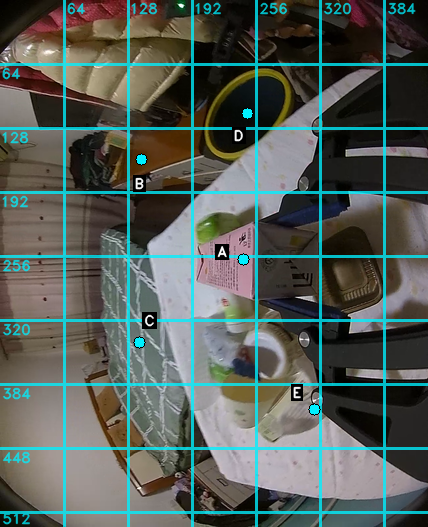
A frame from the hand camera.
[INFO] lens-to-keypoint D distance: 41.6 cm
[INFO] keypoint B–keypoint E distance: 136.8 cm
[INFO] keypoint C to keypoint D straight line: 133.5 cm
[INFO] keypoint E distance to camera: 12.2 cm
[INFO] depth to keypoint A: 10.6 cm
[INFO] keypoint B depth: 108.9 cm
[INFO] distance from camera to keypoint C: 119.9 cm
